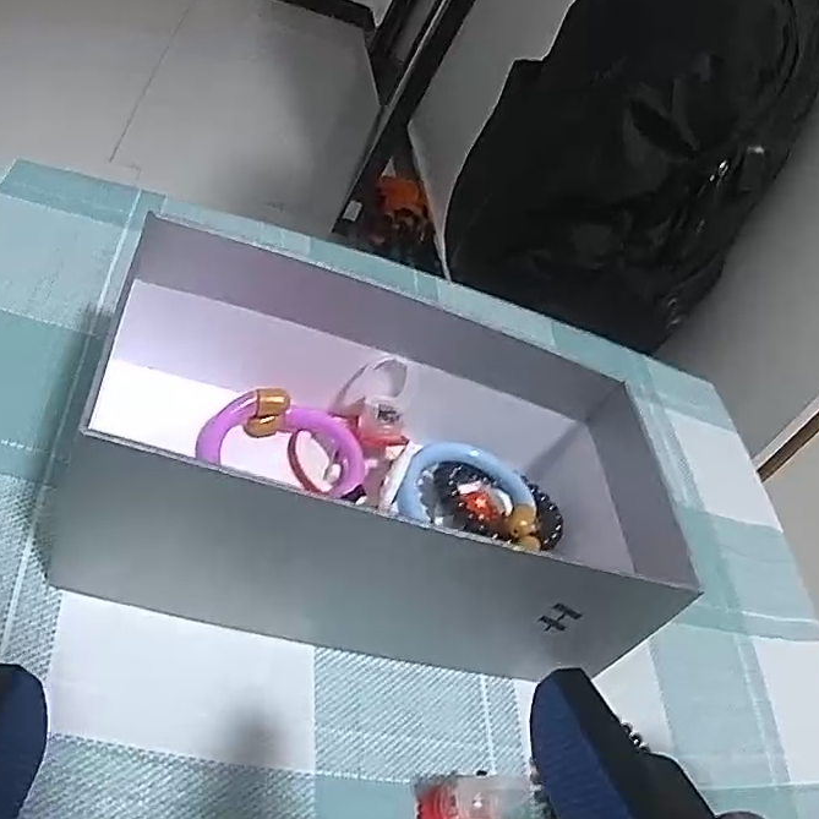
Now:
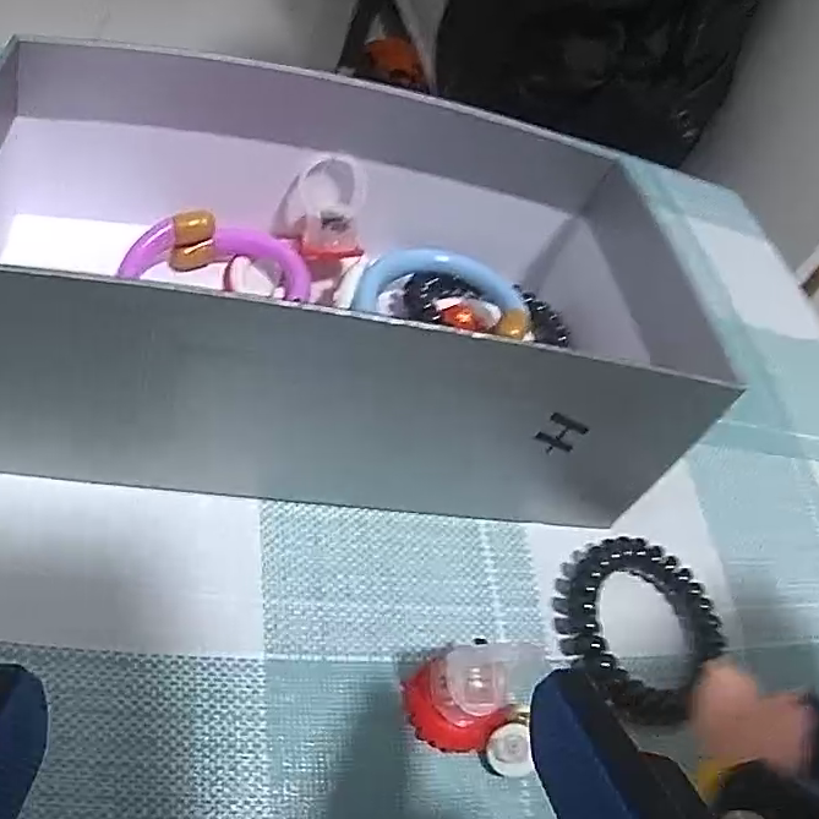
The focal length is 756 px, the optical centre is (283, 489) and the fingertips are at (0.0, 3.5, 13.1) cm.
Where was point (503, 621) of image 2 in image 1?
[494, 757]
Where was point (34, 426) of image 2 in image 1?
[143, 568]
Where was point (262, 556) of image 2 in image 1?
[315, 692]
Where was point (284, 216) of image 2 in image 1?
[343, 398]
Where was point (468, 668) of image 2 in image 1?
[471, 792]
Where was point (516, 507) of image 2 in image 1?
[511, 668]
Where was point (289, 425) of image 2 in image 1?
[354, 596]
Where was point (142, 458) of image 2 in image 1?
[225, 603]
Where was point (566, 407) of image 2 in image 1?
[565, 599]
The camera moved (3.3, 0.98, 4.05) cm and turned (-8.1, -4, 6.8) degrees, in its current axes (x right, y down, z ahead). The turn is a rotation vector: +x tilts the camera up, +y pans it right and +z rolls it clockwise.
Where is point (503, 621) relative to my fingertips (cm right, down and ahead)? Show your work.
Match in image 1: (494, 757)
Lens distortion: too large to triangulate
Depth ≈ 17.7 cm
Right of the camera ≈ 5.4 cm
Down from the camera ≈ 3.2 cm
From the fingertips = (right, down, depth) − fingertips = (5.4, 3.2, 17.7) − (0.0, 3.5, 13.1) = (5.4, -0.3, 4.6) cm
Between the fingers? no
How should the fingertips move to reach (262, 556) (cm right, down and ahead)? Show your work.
Match in image 1: (315, 692)
Lens distortion: small
Corrected for the turn = (315, 692) rotated by (8.1, 4, -6.8) degrees = (384, 574)
Parallax in x = 384 − 262 = 122 px
Pixels from centre = 384 − 283 = 101 px
Depth = (focal length × move right − pixels from centre × move ahead) ÷ parallax = (756 × 3.3 − 101 × 4.05) ÷ 122 = (2494.8 − 409.05) ÷ 122 = 2085.75 ÷ 122 = 17.1 cm
Right of the camera = (x − centre x) × depth ÷ focal length = (262 − 283) × 17.1 ÷ 756 = -0.5 cm
Down from the camera = (y − centre y) × depth ÷ focal length = (556 − 489) × 17.1 ÷ 756 = 1.5 cm
From the fingertips = (right, down, depth) − fingertips = (-0.5, 1.5, 17.1) − (0.0, 3.5, 13.1) = (-0.5, -2.0, 4.0) cm
Between the fingers? no
